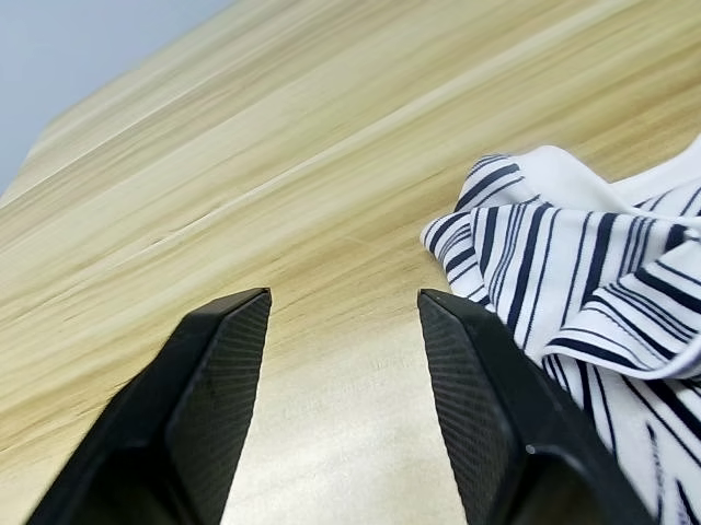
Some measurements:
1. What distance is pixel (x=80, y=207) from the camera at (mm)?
368
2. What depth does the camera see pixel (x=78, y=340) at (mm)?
239
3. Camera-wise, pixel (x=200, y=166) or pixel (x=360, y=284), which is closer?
pixel (x=360, y=284)
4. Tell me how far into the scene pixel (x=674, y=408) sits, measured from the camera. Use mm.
96
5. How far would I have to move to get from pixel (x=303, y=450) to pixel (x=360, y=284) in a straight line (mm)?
81
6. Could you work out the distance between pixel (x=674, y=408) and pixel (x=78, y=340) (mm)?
324
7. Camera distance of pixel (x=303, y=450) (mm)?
140
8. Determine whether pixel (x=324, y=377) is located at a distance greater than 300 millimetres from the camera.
No.
